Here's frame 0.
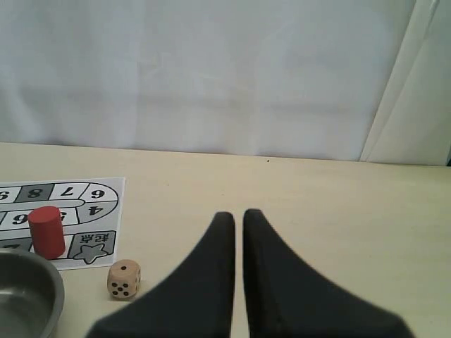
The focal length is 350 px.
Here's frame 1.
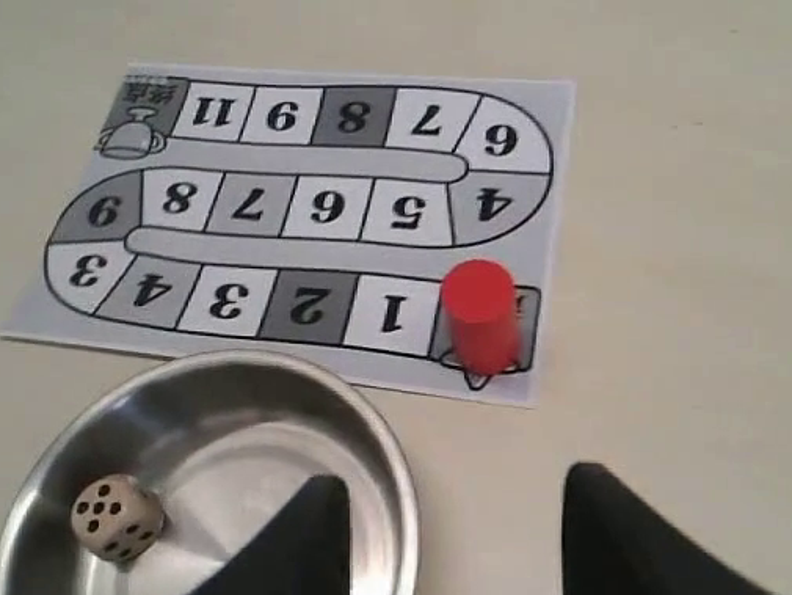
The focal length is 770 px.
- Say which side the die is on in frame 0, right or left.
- left
